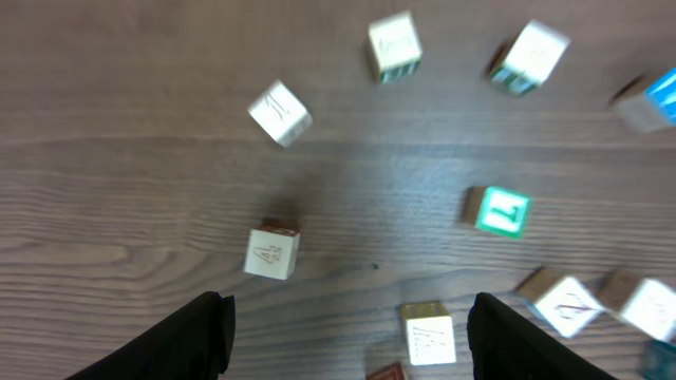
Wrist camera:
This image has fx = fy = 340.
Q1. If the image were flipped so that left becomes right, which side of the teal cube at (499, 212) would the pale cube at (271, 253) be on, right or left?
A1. Right

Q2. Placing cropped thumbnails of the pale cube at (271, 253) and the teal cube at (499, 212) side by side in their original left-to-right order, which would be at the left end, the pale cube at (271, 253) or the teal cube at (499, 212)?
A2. The pale cube

